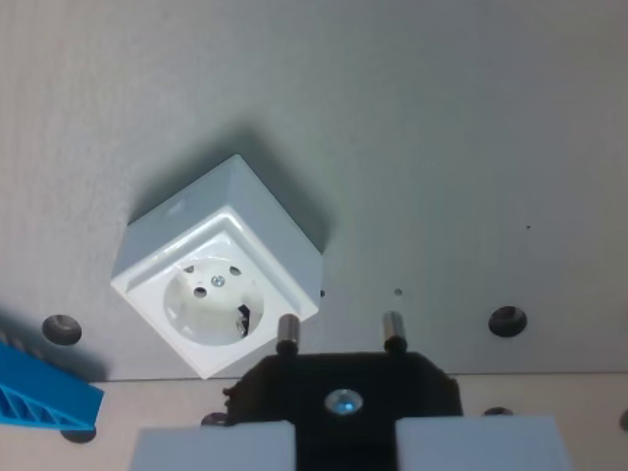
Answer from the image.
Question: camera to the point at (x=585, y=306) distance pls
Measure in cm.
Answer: 41.2 centimetres

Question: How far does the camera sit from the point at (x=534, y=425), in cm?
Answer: 10.8 centimetres

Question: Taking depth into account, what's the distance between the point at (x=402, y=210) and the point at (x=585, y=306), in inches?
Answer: 3.9 inches

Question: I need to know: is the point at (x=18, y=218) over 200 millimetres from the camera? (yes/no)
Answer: yes

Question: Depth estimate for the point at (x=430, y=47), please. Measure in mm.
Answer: 350 millimetres

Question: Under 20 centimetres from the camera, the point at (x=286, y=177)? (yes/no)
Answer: no

